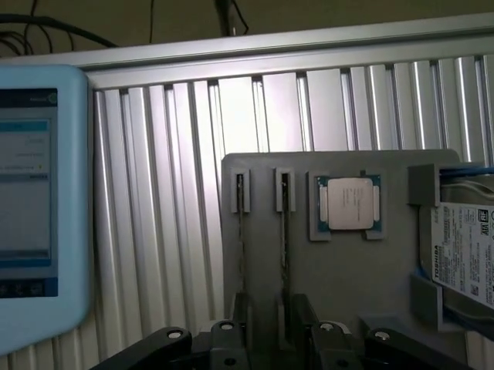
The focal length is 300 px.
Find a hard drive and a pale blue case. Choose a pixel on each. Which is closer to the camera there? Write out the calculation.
Hard drive: at (465, 258), depth ≈ 20.1 cm
Pale blue case: at (75, 200), depth ≈ 23.7 cm
Comparison: 20.1 < 23.7
Answer: hard drive
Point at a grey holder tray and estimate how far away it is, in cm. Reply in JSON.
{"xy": [362, 278], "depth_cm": 26.1}
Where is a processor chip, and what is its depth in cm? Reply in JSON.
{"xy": [346, 203], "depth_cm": 24.9}
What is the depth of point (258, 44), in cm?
27.2
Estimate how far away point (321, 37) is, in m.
0.272
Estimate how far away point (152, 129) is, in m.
0.275
